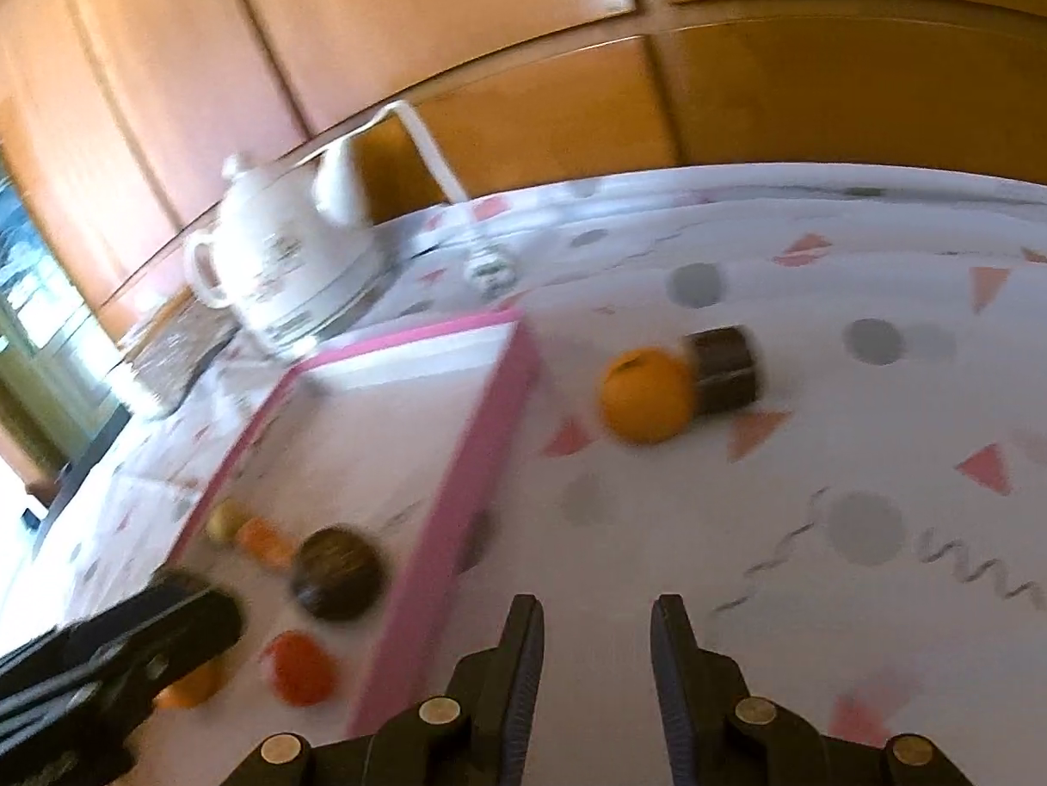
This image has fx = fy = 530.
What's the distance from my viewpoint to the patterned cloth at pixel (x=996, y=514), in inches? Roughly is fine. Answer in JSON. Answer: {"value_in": 6}
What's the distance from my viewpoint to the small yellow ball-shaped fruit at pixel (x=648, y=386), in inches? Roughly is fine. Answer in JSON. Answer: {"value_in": 8}
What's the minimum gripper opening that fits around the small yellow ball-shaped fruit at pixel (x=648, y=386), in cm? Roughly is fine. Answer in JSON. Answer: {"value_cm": 4}
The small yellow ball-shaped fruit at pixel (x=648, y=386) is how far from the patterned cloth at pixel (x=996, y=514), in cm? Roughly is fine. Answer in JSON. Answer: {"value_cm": 15}
